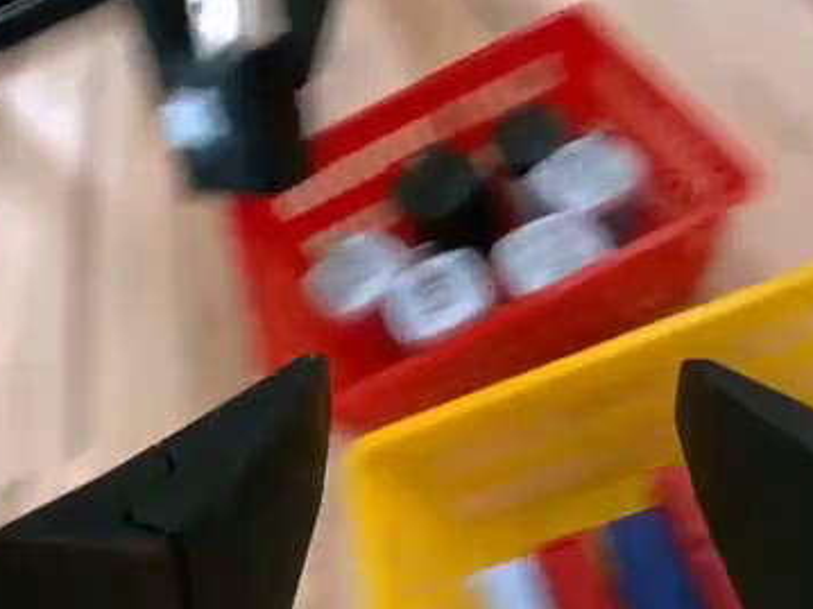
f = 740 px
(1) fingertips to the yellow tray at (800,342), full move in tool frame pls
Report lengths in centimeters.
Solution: 8.4 cm to the right; 3.2 cm down; 7.9 cm forward
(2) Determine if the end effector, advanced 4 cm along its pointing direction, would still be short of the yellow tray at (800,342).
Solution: yes
